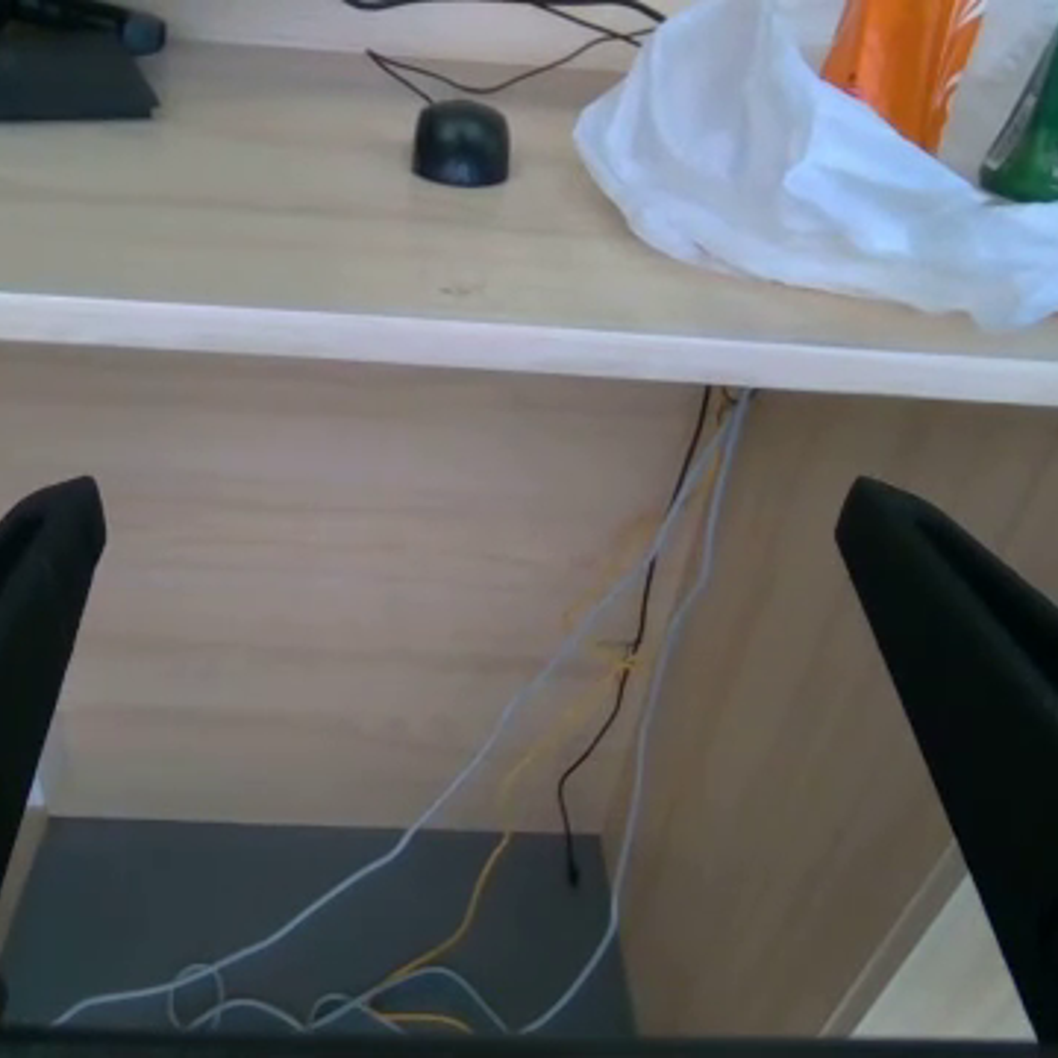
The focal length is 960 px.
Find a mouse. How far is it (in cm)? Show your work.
Position in the image: (462, 142)
Edge pixels: (415, 144), (509, 144)
Size in the image = 509 - 415 = 94 px
True size ≈ 4.9 cm
Depth = focal length × true size / size in the image = 960 × 4.9 / 94 = 50.0 cm
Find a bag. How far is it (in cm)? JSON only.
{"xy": [765, 177], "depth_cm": 36.5}
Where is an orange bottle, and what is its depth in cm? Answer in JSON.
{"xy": [868, 60], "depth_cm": 44.4}
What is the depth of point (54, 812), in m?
1.265
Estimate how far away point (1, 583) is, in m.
0.106
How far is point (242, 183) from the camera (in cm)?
46.1
